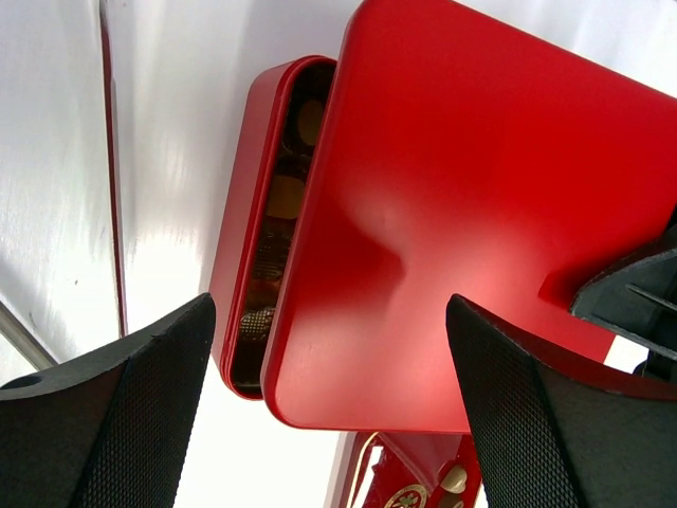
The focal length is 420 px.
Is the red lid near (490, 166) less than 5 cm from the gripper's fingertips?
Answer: no
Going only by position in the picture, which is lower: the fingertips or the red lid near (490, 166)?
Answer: the fingertips
